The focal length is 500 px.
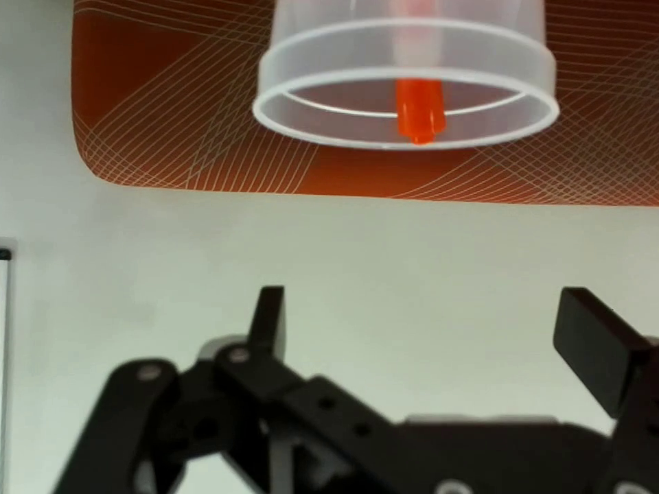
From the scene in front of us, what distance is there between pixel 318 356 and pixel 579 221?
62.1cm

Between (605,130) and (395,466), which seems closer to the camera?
(395,466)

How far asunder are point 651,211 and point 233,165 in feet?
2.90

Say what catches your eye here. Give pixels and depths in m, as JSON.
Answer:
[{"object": "cup", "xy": [334, 55], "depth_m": 0.124}]

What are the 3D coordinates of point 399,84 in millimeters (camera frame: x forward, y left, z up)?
(173, -24, 56)

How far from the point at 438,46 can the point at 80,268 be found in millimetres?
1009

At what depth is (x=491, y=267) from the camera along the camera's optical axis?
3.489 feet

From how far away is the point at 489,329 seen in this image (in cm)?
107.4

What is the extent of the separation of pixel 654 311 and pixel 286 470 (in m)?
1.24

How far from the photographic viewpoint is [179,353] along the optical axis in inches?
39.86

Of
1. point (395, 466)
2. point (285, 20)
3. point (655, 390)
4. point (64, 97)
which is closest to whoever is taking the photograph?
point (395, 466)

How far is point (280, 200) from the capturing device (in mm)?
1005

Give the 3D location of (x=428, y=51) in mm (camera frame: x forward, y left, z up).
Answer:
(119, -23, 46)

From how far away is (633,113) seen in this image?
0.85m

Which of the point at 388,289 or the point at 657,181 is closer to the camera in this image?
the point at 657,181

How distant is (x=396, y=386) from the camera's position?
3.494ft

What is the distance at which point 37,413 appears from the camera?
99.8cm

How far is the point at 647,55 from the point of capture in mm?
846
